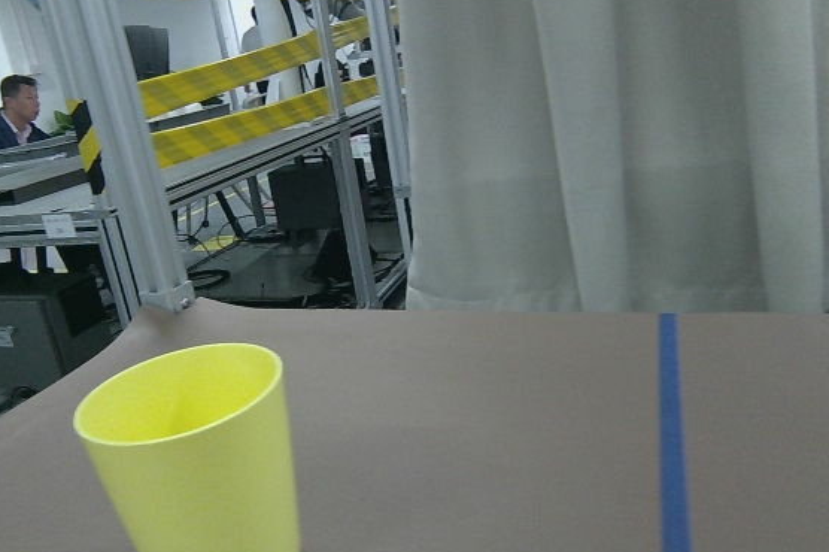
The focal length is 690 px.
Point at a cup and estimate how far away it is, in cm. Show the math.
Location: (158, 457)
Endpoints: (106, 492), (292, 469)
Size in the image = sqrt((292 - 106)**2 + (492 - 469)**2) = 187 px
Real size ~ 6.9 cm
Depth = focal length * real size / size in the image = 690 * 6.9 / 187 = 25.5 cm
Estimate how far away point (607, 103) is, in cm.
91.4
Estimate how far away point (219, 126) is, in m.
1.842
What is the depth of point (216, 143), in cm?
182.4
